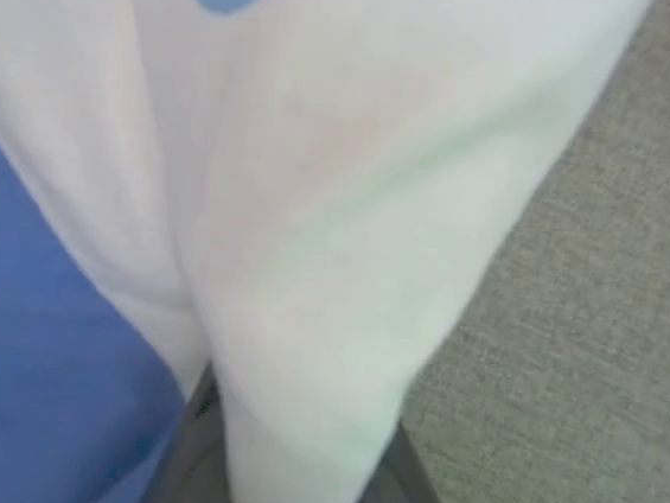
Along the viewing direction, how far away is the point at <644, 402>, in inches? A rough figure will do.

Approximately 4 in

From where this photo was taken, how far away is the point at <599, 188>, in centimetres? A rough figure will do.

Approximately 12 cm

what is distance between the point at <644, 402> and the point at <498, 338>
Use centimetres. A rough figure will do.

Approximately 3 cm

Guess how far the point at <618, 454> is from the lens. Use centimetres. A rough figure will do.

Approximately 11 cm

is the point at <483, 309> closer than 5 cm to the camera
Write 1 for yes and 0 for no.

0

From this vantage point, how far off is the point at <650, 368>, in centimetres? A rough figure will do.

Approximately 11 cm

